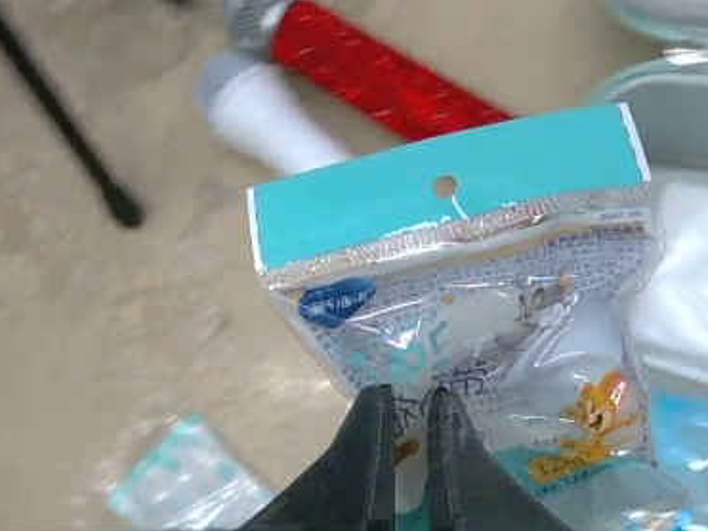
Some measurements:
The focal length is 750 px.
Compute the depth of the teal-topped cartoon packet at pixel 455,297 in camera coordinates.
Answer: 148 millimetres
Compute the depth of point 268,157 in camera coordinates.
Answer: 410 millimetres
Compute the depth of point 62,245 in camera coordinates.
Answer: 477 millimetres
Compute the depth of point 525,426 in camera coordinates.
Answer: 151 millimetres
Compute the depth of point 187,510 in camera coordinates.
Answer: 390 millimetres
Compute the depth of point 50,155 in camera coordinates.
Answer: 500 millimetres
